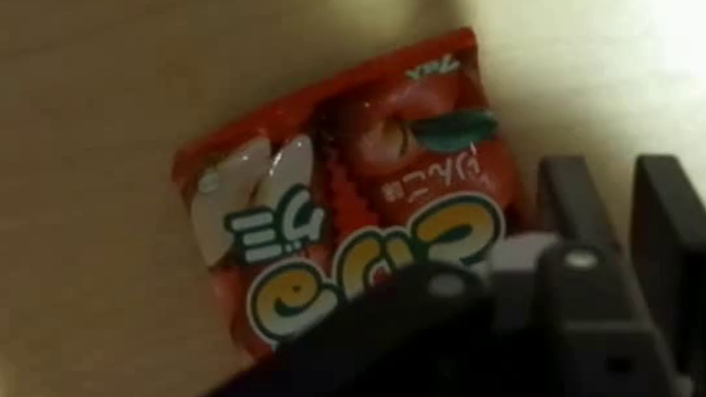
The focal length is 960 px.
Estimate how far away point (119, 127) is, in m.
0.308
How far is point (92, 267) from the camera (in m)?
0.306
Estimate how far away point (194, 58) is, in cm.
30.5
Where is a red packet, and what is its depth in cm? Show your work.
Location: (354, 184)
Endpoints: (203, 256), (498, 132)
Apparent size = sqrt((498 - 203)**2 + (256 - 132)**2) = 320 px
Physical size ~ 9.4 cm
Depth = focal length * physical size / apparent size = 960 * 9.4 / 320 = 28.2 cm
